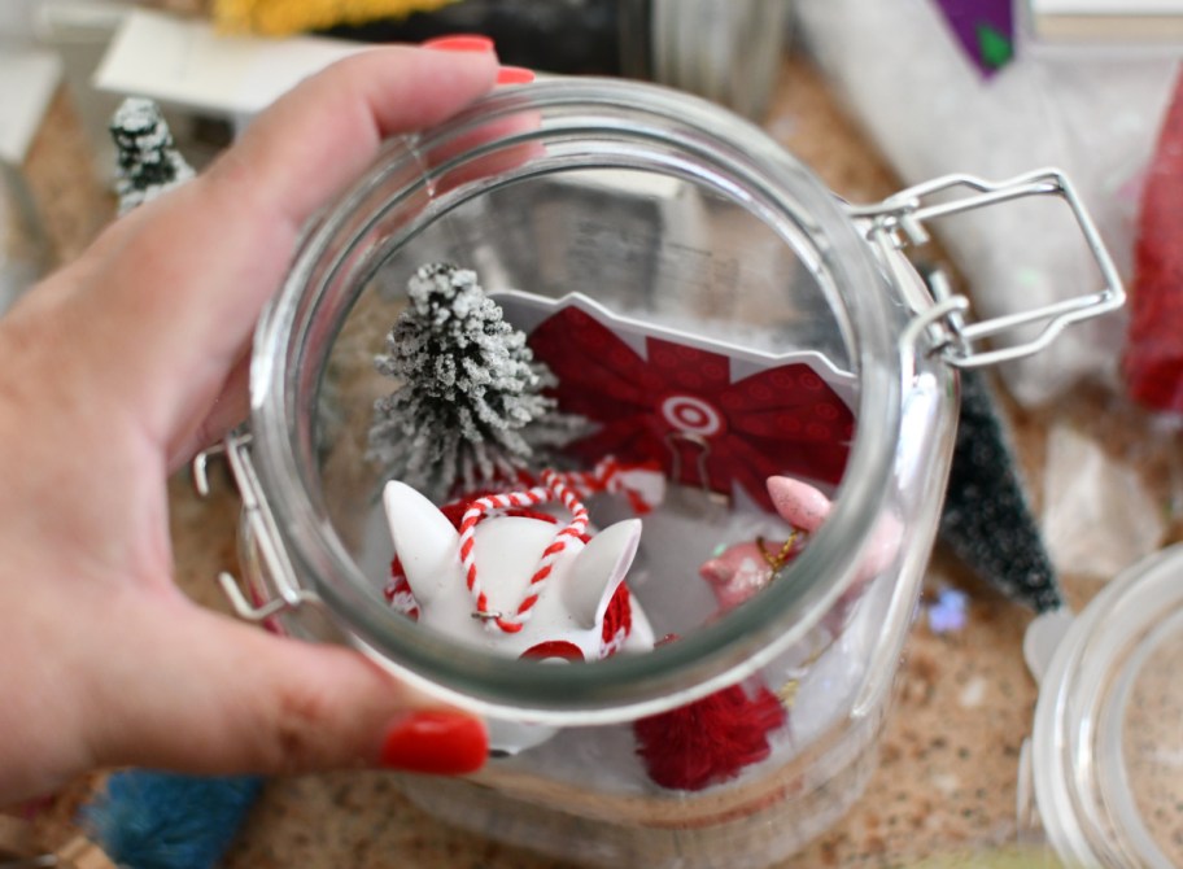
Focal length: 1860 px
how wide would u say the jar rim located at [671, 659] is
10.6 cm
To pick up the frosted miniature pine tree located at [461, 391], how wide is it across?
4.4 cm
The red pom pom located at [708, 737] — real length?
2.8 cm
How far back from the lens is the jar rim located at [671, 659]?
29.8 cm
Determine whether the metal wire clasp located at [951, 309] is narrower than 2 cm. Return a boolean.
false
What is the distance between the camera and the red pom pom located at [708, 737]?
34.3 cm
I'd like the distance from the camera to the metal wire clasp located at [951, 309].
32.5 cm
